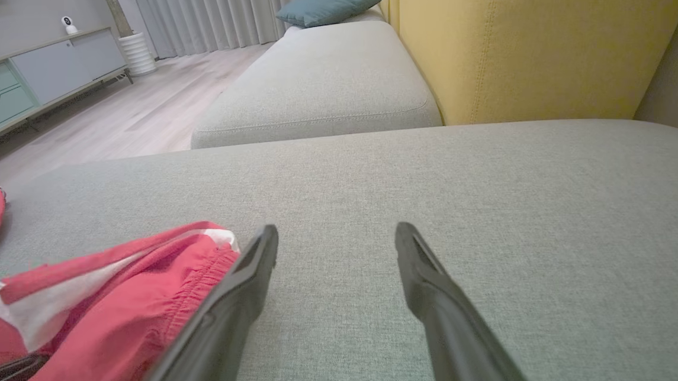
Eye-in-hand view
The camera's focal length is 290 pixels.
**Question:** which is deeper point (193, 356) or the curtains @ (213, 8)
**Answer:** The curtains @ (213, 8)

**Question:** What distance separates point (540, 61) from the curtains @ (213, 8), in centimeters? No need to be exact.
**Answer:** 380 cm

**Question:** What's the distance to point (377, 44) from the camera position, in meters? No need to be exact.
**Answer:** 0.98 m

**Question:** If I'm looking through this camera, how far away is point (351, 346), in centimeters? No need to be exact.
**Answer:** 18 cm

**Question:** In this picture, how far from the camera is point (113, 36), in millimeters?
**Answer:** 2529 mm

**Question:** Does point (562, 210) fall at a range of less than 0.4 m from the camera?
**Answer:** Yes

